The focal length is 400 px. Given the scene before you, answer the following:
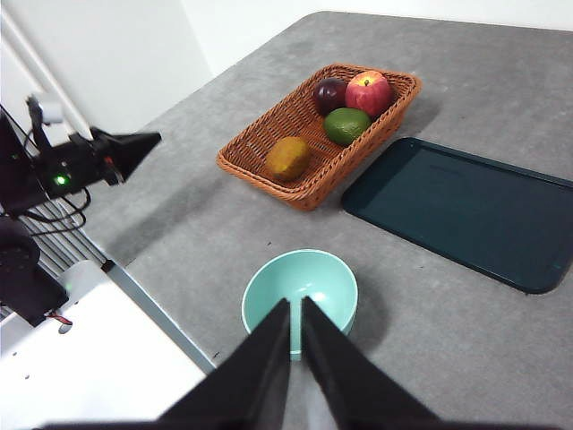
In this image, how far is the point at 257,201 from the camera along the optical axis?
0.60 m

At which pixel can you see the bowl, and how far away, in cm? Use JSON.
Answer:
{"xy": [268, 296], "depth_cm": 43.3}

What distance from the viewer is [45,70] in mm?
1239

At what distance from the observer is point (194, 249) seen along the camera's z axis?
56.9cm

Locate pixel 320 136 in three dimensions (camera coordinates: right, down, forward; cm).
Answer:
(4.4, -12.6, 65.4)

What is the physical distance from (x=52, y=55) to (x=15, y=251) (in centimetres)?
103.5

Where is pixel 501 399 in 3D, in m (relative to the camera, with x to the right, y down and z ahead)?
(0.178, 0.159, 0.347)

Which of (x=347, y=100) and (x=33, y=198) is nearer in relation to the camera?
(x=33, y=198)

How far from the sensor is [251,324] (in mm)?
402

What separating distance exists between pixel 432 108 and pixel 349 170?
18.9cm

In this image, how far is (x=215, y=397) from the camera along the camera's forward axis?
0.238ft

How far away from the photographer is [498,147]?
549mm

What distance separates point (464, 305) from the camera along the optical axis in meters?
0.41

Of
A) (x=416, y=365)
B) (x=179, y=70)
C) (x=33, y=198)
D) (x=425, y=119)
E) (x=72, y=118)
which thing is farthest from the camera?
(x=179, y=70)

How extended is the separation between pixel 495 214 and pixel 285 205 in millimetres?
271

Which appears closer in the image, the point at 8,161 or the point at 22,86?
the point at 8,161

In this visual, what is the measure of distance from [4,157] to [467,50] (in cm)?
72.6

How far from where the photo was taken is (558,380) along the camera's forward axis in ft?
1.13

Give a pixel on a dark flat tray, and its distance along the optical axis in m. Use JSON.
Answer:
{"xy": [466, 210], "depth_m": 0.487}
